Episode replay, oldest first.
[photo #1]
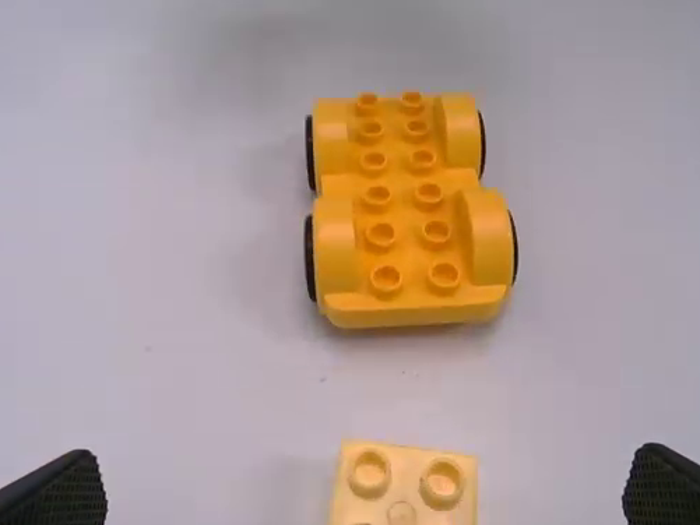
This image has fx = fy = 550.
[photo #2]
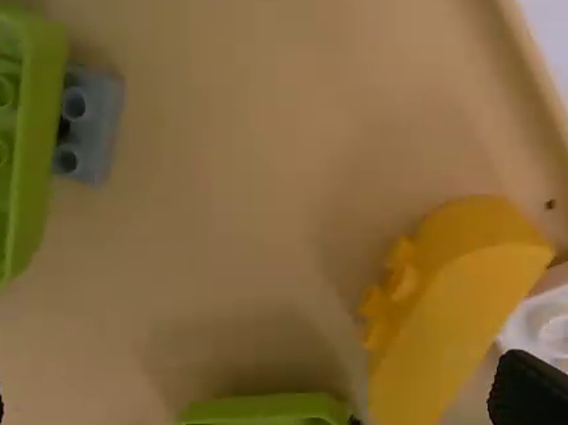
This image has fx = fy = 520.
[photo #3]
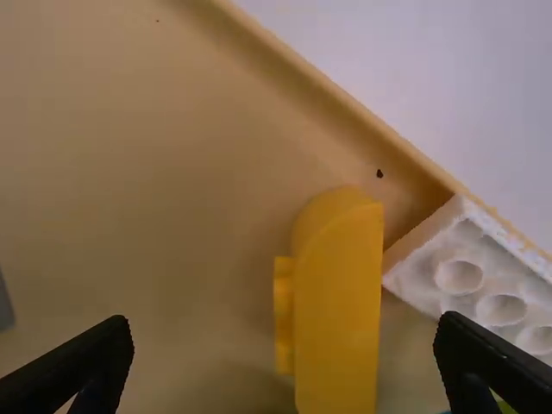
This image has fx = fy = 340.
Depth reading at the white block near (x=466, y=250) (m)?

0.091

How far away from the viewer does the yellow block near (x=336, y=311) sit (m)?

0.077

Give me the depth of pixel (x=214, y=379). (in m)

0.117

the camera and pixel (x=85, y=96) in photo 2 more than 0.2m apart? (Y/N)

N

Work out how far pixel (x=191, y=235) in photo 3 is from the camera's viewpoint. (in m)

0.106

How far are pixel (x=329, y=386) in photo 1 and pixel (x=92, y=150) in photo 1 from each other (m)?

0.146

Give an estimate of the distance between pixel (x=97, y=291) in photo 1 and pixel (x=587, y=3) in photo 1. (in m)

0.278

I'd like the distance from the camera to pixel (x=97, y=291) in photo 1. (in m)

0.181

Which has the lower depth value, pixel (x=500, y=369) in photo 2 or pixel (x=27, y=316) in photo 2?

pixel (x=500, y=369) in photo 2

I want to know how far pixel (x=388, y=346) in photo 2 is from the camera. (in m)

0.128

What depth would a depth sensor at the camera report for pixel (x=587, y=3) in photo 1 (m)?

0.290

